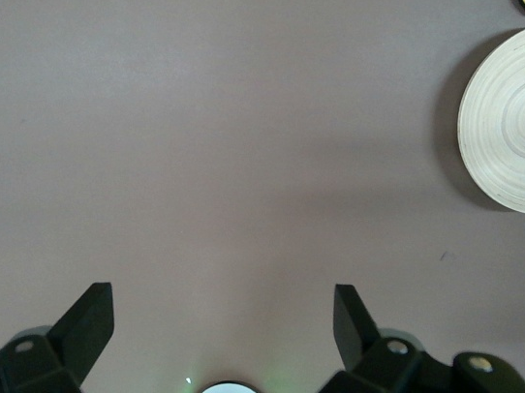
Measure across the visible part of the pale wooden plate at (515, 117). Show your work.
Physical size ≈ 25.6 cm
Edge pixels: (505, 41), (505, 206)
Size in the image = 206 − 41 = 165 px
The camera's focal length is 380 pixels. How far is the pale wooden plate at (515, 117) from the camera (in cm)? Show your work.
Depth = focal length × physical size / size in the image = 380 × 25.6 / 165 = 59.0 cm
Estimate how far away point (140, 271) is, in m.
0.664
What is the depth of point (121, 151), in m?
0.626
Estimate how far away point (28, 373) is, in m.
0.095
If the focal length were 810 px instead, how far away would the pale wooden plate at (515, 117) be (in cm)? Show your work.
Depth = focal length × physical size / size in the image = 810 × 25.6 / 165 = 125.7 cm
